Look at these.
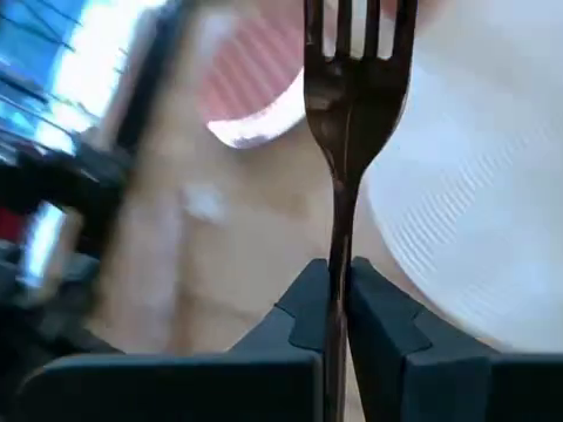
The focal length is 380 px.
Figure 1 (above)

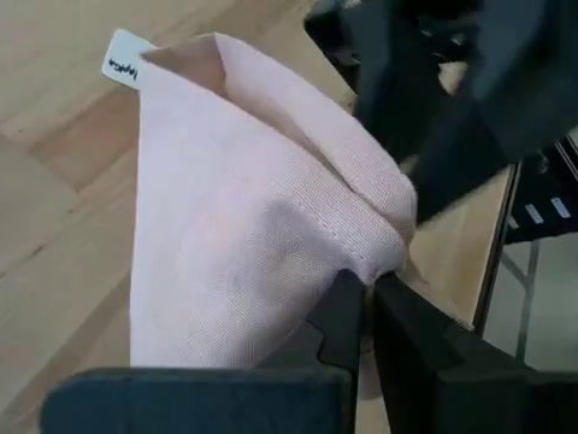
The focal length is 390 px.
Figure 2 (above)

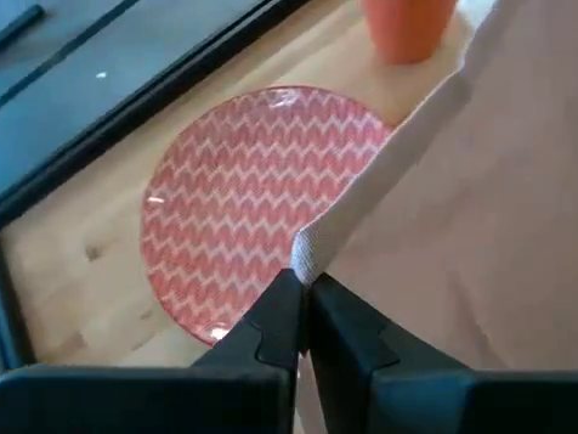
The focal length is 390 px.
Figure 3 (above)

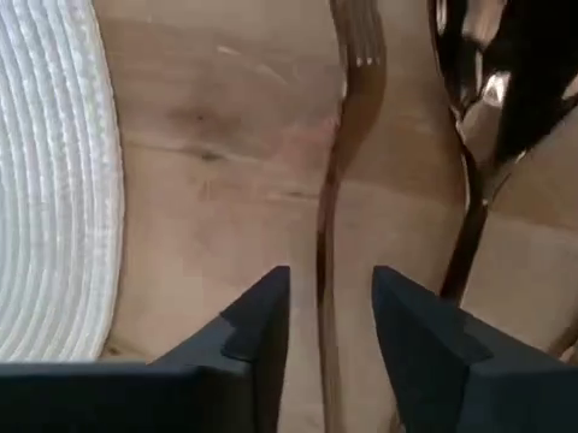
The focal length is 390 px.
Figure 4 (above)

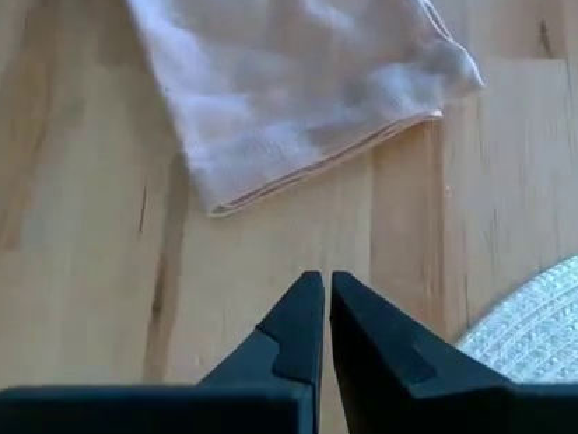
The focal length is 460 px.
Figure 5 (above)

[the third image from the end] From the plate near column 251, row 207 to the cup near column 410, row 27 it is 7.0 inches.
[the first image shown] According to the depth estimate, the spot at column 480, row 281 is 10.9 inches from the camera.
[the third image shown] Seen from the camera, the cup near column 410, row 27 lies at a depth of 11.4 inches.
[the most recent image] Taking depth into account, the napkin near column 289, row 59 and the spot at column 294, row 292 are 5.7 inches apart.
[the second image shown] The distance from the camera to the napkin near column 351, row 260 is 3.9 inches.
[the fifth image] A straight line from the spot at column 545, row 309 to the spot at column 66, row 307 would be 7.5 inches long.
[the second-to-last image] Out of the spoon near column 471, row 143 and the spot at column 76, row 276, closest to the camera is the spoon near column 471, row 143.
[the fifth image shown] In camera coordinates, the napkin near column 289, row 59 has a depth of 8.2 inches.
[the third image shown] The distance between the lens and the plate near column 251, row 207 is 12.7 inches.
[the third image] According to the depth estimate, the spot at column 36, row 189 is 14.6 inches from the camera.
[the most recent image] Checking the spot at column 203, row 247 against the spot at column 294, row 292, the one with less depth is the spot at column 294, row 292.
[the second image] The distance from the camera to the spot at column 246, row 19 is 11.7 inches.
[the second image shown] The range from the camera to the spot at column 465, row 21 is 5.5 inches.
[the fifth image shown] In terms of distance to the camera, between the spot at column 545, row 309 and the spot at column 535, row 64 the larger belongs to the spot at column 535, row 64.
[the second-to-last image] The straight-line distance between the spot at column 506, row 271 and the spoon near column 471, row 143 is 1.4 inches.
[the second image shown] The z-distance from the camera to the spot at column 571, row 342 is 84.5 inches.
